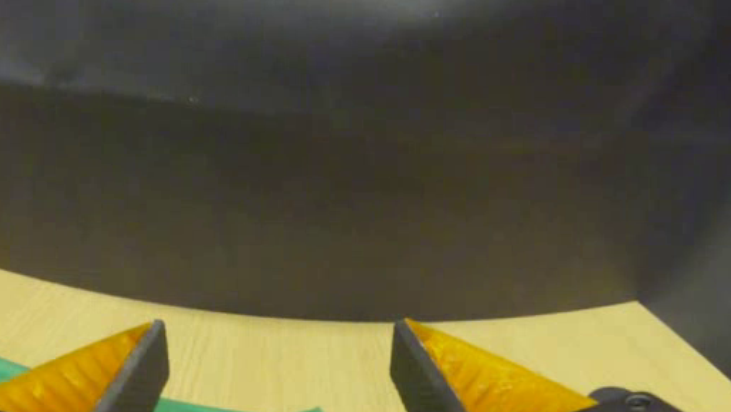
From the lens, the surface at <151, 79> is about 0.201 m away.
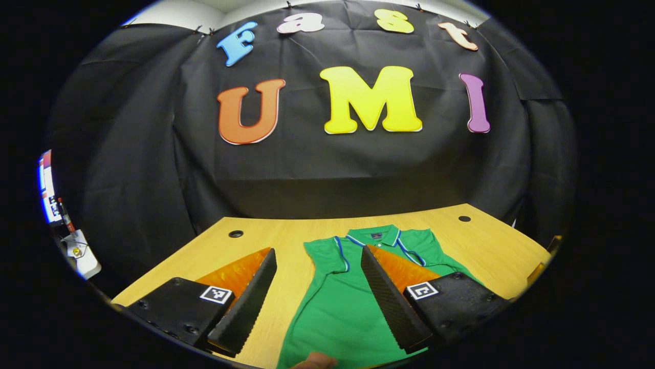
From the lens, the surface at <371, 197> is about 0.548 m away.
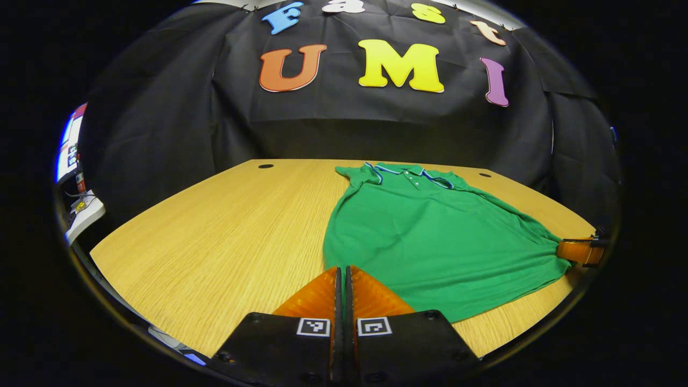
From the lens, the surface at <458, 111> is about 0.517 m away.
